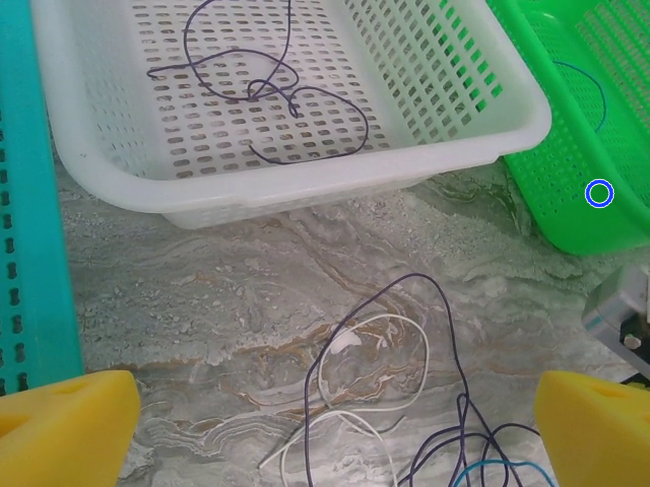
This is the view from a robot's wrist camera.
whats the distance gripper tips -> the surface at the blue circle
About 25.7 cm
